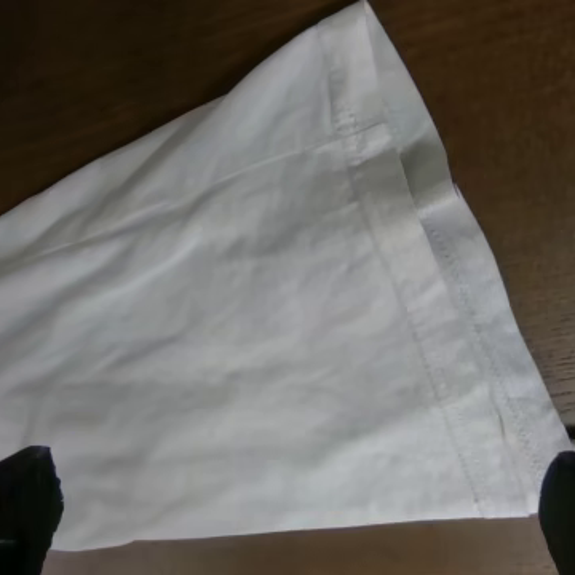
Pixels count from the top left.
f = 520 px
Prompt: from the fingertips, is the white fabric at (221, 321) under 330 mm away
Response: Yes

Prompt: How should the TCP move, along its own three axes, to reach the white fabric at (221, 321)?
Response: Left by 39 mm; down by 47 mm; forward by 145 mm

